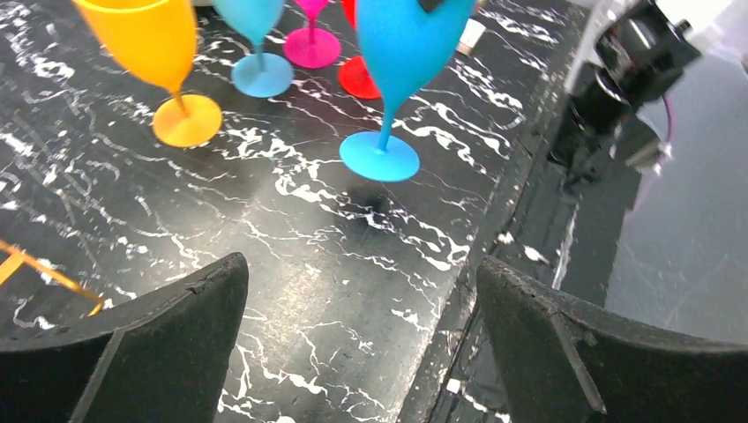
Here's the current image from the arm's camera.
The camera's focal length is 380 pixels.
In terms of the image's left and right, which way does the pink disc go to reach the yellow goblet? left
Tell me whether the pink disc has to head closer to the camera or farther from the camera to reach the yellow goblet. closer
